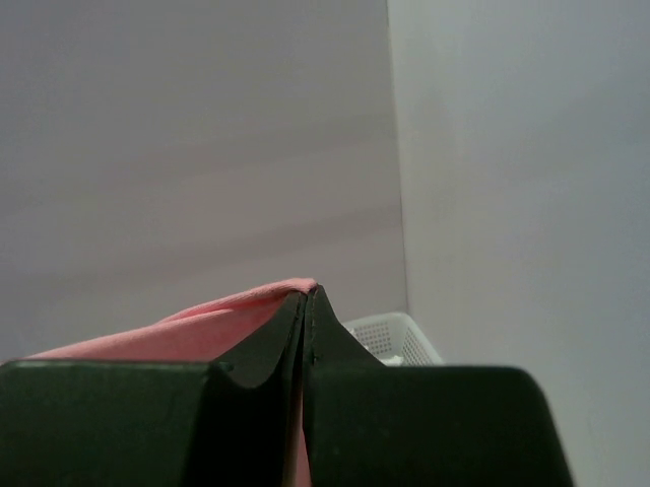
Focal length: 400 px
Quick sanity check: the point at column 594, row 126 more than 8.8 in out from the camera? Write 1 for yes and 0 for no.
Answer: 1
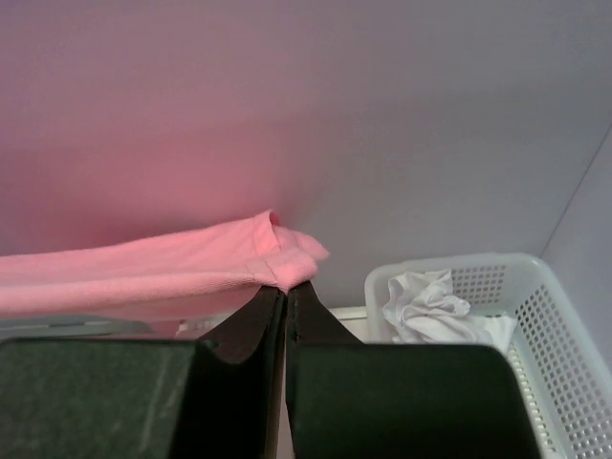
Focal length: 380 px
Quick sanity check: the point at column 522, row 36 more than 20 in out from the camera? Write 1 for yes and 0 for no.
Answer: 0
